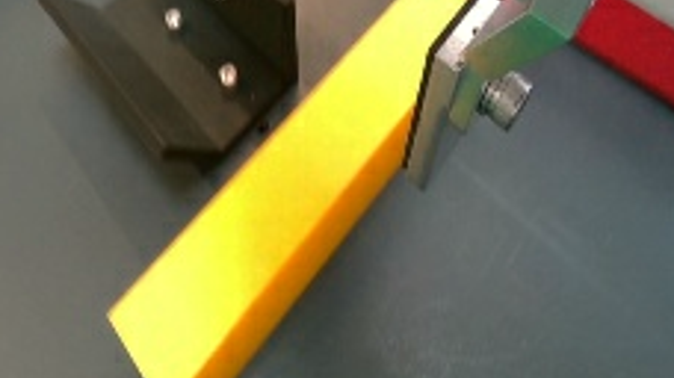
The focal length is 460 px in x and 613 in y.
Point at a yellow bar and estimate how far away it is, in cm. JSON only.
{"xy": [205, 305], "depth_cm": 17.3}
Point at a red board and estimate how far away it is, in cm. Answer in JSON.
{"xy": [616, 31], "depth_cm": 24.4}
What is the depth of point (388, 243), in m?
0.221
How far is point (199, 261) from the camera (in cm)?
18.1
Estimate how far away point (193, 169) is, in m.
0.244
